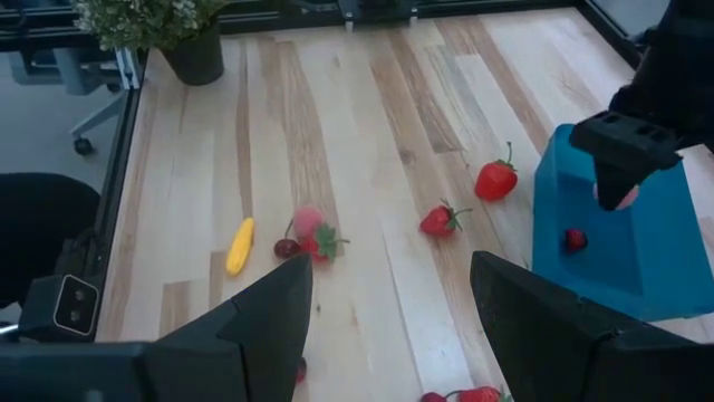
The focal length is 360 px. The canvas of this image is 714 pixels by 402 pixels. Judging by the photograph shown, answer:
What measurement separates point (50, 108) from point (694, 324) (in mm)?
2235

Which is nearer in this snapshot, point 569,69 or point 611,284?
point 611,284

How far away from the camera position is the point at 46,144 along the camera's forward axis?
1526 mm

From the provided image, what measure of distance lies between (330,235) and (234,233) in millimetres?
104

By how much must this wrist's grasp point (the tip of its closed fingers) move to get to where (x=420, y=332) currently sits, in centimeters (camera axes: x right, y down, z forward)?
(4.6, 9.9, 22.0)

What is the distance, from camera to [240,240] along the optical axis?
359 millimetres

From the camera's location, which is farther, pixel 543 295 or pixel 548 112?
pixel 548 112

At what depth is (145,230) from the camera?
375 mm

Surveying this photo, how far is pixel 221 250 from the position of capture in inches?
14.42

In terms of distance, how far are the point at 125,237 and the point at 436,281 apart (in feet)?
1.052

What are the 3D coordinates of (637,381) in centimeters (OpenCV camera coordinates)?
(3.9, 2.5, 5.0)

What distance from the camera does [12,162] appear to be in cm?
147.1

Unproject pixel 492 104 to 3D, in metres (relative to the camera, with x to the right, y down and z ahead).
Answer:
(0.186, -0.137, 0.499)

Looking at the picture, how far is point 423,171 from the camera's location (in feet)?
1.412

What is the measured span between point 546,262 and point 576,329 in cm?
30.9

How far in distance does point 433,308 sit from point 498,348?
0.262m

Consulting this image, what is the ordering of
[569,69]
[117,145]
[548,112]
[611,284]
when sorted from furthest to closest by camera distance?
[569,69]
[548,112]
[117,145]
[611,284]

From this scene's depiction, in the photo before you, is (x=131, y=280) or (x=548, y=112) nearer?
(x=131, y=280)

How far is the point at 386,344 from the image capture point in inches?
12.70

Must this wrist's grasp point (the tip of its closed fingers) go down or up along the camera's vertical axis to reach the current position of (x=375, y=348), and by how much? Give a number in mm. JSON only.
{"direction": "down", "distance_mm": 110}

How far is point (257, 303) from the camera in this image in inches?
2.84

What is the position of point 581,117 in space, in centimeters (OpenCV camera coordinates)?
(30.6, -11.7, 49.1)

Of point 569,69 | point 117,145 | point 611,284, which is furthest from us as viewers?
point 569,69

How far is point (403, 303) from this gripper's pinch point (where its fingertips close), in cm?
24.8

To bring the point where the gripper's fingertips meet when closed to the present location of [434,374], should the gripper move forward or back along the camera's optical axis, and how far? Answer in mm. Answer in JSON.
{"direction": "forward", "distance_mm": 201}

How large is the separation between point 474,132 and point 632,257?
0.729 feet

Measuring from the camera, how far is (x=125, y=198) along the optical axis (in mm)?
396
